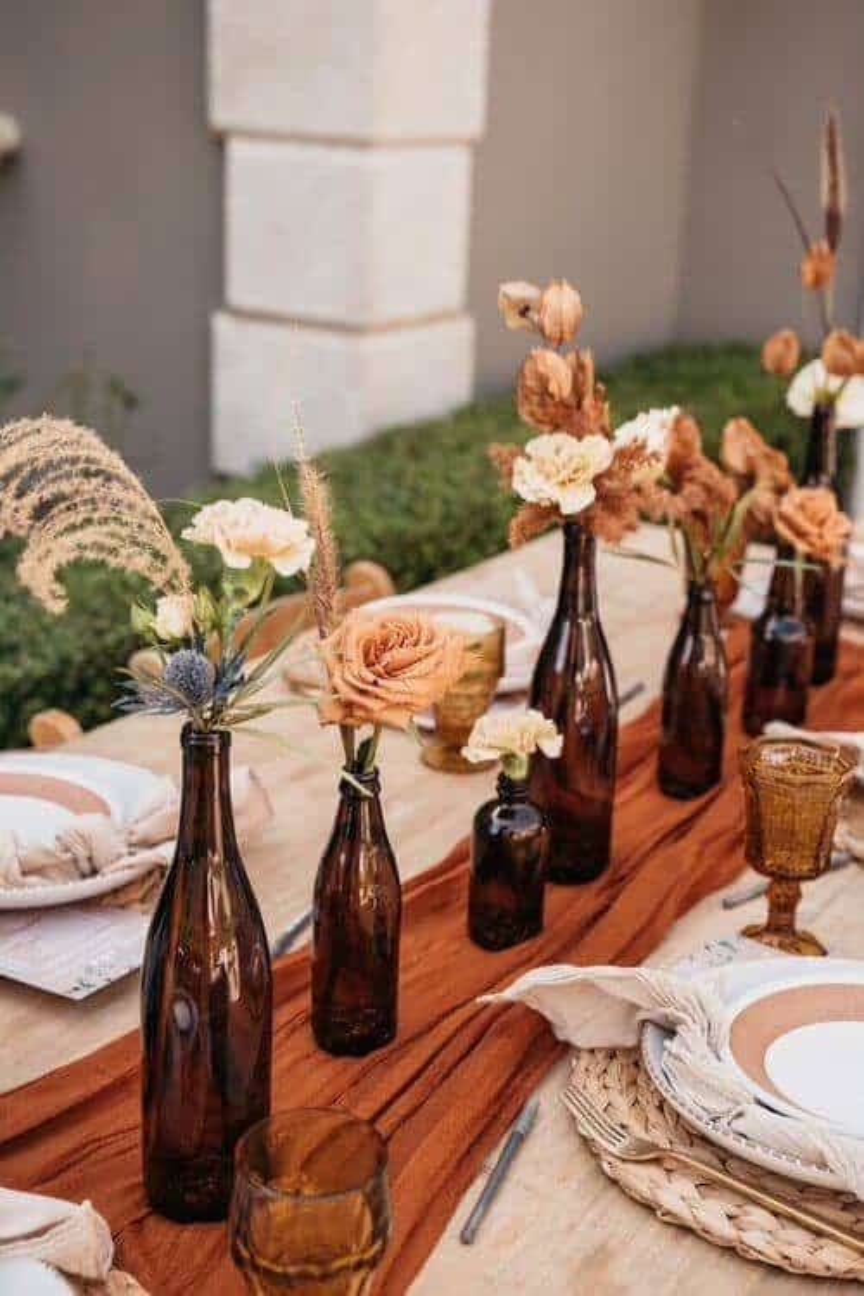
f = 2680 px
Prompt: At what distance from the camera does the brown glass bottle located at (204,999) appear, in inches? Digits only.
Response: 63.0

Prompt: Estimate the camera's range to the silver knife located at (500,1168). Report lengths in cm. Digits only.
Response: 167.7

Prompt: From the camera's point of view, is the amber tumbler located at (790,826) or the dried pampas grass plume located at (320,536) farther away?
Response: amber tumbler

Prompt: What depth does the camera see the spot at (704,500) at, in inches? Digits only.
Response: 90.1

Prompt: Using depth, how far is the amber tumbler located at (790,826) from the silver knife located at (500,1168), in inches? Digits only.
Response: 14.5

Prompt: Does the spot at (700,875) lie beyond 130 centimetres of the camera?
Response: Yes.

